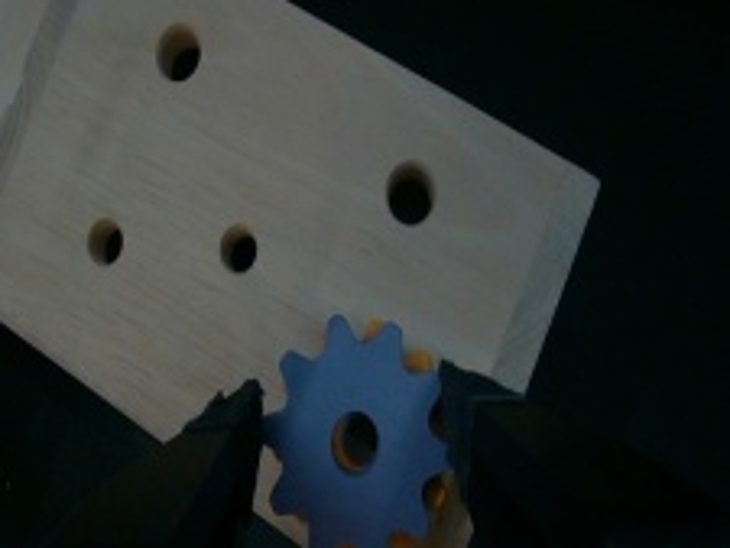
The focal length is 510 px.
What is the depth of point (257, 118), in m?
0.180
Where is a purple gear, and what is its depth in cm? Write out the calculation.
Position in the image: (352, 377)
Edge pixels: (266, 426), (445, 458)
Size in pixels = √((445 − 266)² + (458 − 426)²) = 182 px
Actual size ≈ 4.9 cm
Depth = focal length × actual size ÷ size in pixels = 510 × 4.9 ÷ 182 = 13.7 cm
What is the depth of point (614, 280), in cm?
27.4
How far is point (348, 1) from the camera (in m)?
0.305
